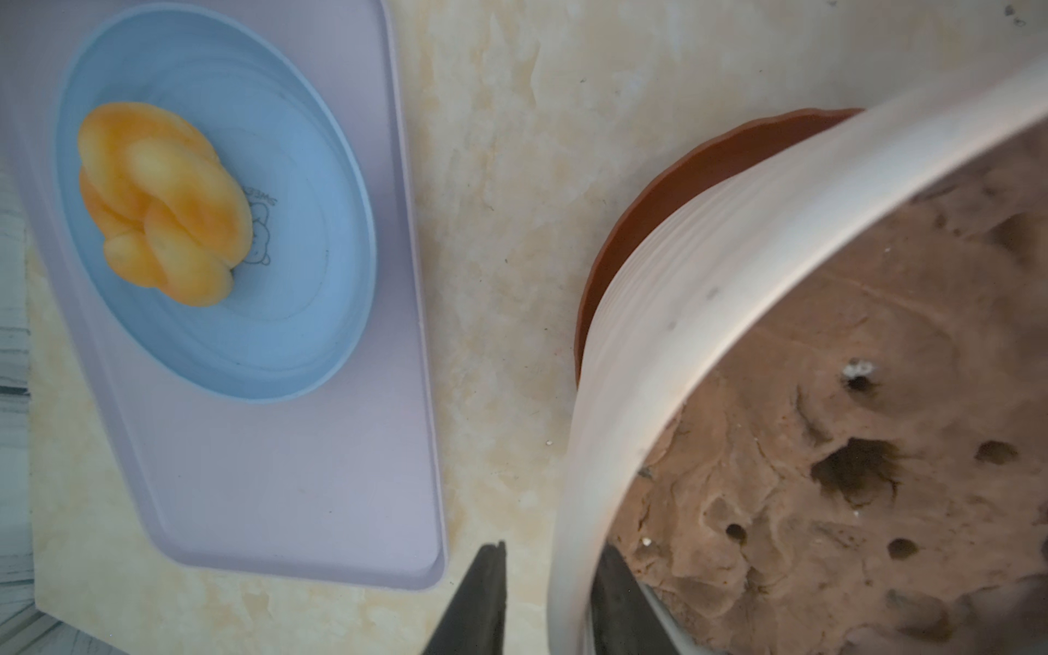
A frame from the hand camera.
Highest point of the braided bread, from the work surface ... 0.04 m
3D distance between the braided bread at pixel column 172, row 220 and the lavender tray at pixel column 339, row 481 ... 0.18 m
